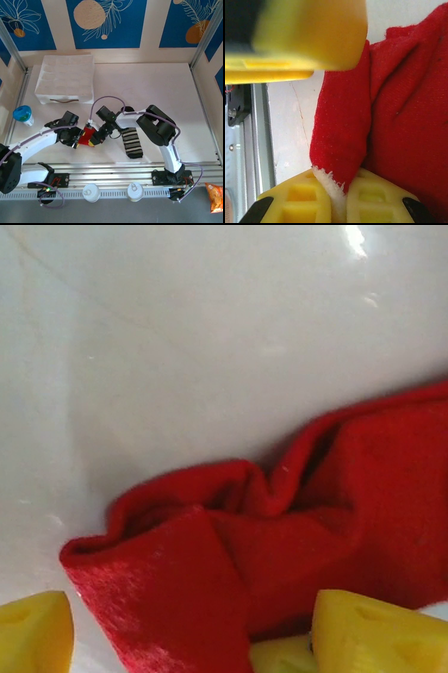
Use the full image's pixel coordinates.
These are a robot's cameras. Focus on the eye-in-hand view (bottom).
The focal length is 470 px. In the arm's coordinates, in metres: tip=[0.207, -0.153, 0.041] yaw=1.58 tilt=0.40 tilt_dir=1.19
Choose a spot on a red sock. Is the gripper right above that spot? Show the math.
Red sock: pixel (362, 500)
Going straight down, the gripper lands at: (178, 586)
Error right in the picture ≈ 0.047 m
Error up in the picture ≈ 0.008 m
Picture right, in the arm's axes = (cos(yaw), sin(yaw)) = (cos(1.58), sin(1.58)) = (-0.009, 1.000)
Picture up, in the arm's axes = (-sin(yaw), cos(yaw)) = (-1.000, -0.009)
Move = error right × picture right + error up × picture up = 0.047 × (-0.009, 1.000) + 0.008 × (-1.000, -0.009) = (-0.008, 0.047) m
Goal = tip + move = (0.207, -0.153) + (-0.008, 0.047) = (0.199, -0.106) m
Length of the move = √((-0.008)² + 0.047²) = 0.048 m
Lined up (within 0.02 m)? 0.048 ≥ 0.02, so no
